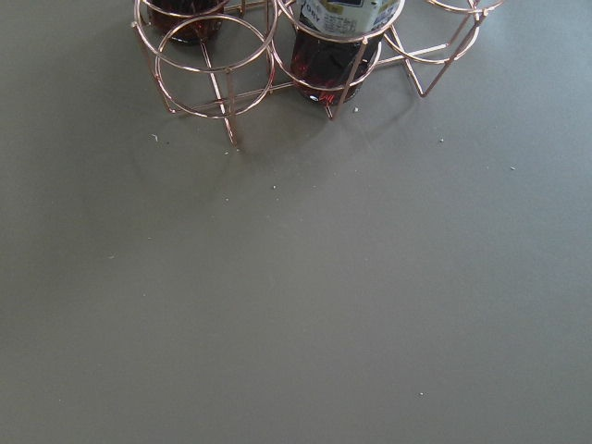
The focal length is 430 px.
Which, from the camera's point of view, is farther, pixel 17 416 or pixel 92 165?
pixel 92 165

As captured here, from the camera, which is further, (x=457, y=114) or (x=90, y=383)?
(x=457, y=114)

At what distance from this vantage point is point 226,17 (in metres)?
0.338

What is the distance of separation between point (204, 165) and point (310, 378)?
0.193 m

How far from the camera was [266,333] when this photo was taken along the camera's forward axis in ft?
1.103

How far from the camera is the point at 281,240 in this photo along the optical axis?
35.4cm

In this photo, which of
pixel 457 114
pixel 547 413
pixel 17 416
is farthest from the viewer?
pixel 457 114

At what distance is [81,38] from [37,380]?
0.937 ft

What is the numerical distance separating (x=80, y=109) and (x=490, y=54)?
1.253 feet

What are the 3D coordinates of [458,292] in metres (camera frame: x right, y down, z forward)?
(0.135, 0.057, 0.359)

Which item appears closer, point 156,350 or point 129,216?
point 156,350

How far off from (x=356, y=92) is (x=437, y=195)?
116mm

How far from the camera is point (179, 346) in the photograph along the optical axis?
32.8 centimetres

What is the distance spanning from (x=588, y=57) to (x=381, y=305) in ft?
1.091

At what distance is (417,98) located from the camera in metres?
0.398

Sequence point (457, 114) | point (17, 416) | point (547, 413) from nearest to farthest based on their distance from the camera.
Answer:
point (17, 416), point (547, 413), point (457, 114)

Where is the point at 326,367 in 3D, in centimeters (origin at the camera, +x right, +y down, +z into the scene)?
(2.3, 11.1, 33.5)

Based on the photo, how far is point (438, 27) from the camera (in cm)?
41.7

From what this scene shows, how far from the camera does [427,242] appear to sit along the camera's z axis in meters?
0.367

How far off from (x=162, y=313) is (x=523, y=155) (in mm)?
344

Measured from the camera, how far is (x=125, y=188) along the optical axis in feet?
1.153

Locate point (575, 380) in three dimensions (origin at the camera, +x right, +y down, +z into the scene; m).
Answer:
(0.230, 0.129, 0.352)

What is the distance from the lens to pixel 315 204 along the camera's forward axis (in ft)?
1.195
